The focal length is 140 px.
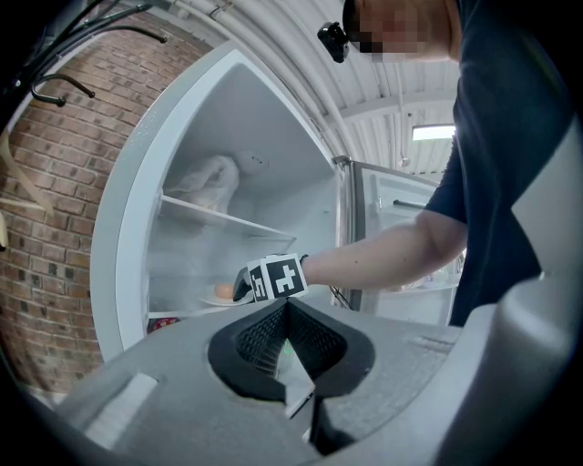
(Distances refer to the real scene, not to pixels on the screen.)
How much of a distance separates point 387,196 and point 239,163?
0.475m

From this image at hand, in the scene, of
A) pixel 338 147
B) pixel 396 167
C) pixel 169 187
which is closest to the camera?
pixel 169 187

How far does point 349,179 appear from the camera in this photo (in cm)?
42.5

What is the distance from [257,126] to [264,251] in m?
0.449

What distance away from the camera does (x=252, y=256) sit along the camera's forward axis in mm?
610

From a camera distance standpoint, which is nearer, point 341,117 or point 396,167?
point 341,117

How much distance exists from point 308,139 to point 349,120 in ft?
5.598

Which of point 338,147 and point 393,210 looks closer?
point 393,210

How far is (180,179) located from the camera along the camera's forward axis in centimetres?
33.7

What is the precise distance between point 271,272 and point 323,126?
5.968ft

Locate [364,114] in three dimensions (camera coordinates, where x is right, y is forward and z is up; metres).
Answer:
(0.883, 1.240, 1.423)

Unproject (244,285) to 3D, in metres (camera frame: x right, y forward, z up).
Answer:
(-0.101, 0.277, -0.116)

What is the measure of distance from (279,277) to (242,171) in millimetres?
403

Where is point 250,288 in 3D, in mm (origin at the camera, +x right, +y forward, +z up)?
(-91, 281, -124)

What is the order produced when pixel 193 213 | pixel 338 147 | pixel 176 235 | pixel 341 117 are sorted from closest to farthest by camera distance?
pixel 193 213 → pixel 176 235 → pixel 341 117 → pixel 338 147

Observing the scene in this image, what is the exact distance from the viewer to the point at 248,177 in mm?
487

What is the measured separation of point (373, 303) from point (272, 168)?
1.720 feet

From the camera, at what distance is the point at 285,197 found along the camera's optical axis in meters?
0.563

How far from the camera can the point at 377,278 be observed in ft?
0.645

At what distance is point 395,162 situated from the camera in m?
2.157

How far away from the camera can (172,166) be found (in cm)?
33.5

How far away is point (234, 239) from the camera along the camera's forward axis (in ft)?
2.004

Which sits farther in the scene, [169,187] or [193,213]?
[169,187]
